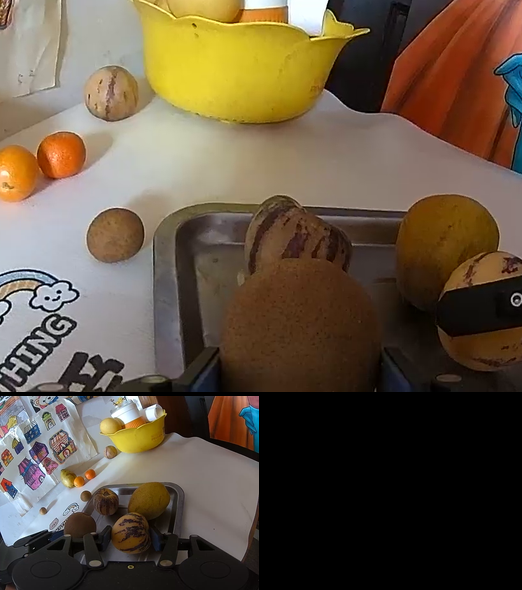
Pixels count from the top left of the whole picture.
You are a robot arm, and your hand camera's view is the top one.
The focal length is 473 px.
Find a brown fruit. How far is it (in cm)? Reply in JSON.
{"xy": [299, 350], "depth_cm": 12.7}
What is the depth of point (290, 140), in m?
0.40
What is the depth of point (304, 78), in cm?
37.1
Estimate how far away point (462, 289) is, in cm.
16.7
